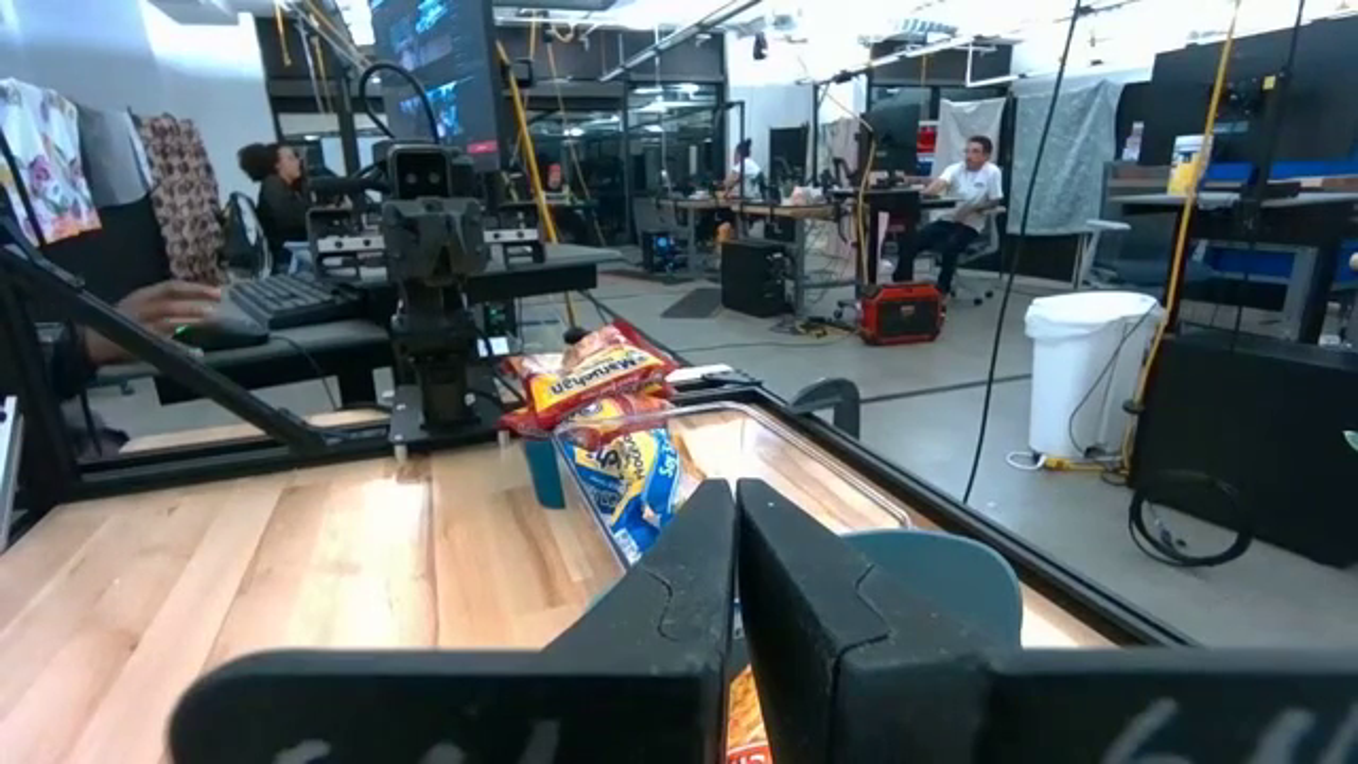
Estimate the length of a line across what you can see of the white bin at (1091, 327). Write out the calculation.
True size ≈ 58.7 cm
Edges: (1093, 291), (1093, 446)
Size in pixels = 446 - 291 = 155 px
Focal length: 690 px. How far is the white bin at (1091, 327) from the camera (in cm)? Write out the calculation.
Depth = focal length × true size / size in pixels = 690 × 58.7 / 155 = 261.3 cm
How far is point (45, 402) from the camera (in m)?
0.620
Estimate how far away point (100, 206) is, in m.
3.196
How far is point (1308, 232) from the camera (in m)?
2.228
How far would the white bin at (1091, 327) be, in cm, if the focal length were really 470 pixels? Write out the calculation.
Depth = focal length × true size / size in pixels = 470 × 58.7 / 155 = 178.0 cm
